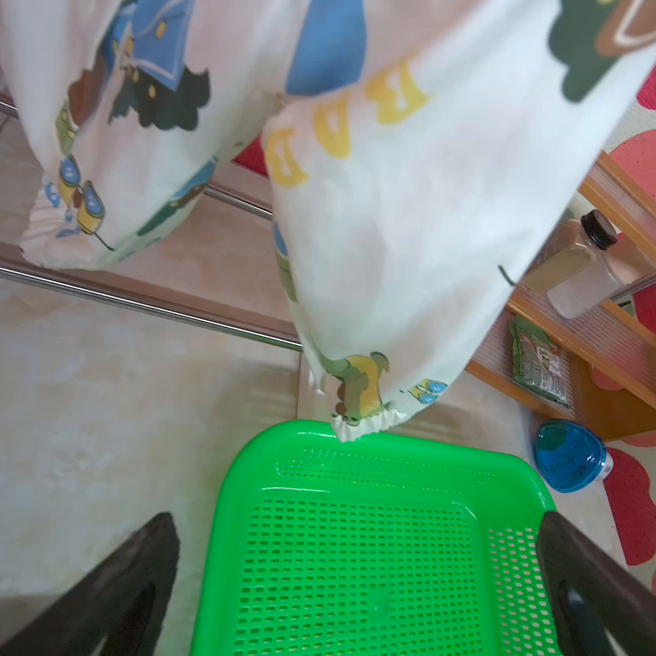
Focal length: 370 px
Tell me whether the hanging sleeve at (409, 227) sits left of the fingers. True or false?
False.
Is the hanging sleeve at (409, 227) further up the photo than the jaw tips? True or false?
True.
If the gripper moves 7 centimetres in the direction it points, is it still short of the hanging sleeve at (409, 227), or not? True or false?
False.
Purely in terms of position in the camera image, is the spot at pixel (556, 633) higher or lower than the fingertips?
Lower.
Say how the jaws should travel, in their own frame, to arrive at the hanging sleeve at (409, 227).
Right: 1.3 centimetres, up: 6.5 centimetres, forward: 3.4 centimetres.
